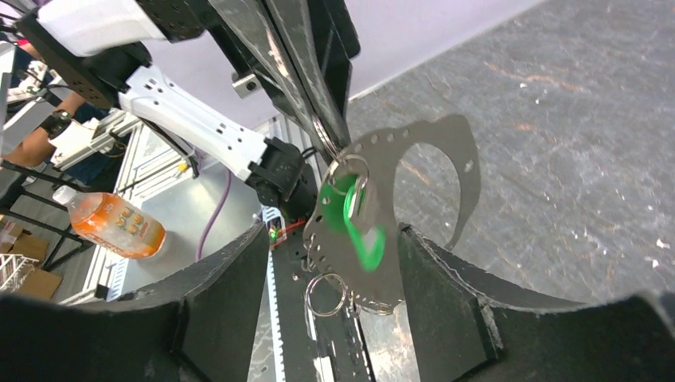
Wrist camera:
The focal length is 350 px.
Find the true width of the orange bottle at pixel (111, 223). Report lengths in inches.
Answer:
Best guess: 3.9 in.
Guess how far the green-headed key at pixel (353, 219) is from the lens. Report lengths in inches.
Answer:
Close to 6.1 in.
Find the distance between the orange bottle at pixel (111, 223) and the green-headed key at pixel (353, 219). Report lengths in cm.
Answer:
It comes to 62.7 cm.
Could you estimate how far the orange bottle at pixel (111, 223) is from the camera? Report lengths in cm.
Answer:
About 62.2 cm.
